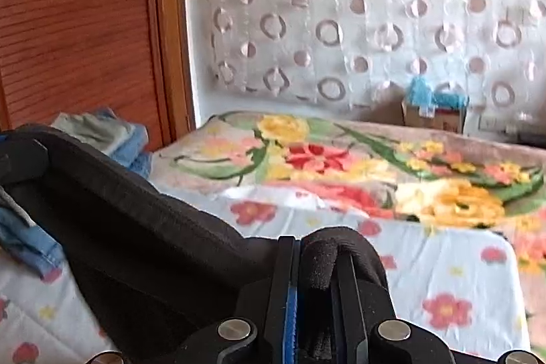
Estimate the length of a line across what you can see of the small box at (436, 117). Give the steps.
Actual span ≈ 30.2 cm
Opposite edges: (403, 114), (464, 121)
Span in pixels = sqrt((464 - 403)^2 + (121 - 114)^2) = 61 px
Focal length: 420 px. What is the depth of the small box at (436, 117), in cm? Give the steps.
Depth = focal length * actual span / span in pixels = 420 * 30.2 / 61 = 207.9 cm
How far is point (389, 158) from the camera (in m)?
1.220
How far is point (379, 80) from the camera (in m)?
2.201
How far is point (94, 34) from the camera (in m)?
0.999
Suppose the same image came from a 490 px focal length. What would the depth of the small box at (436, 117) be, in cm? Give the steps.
Depth = focal length * actual span / span in pixels = 490 * 30.2 / 61 = 242.6 cm
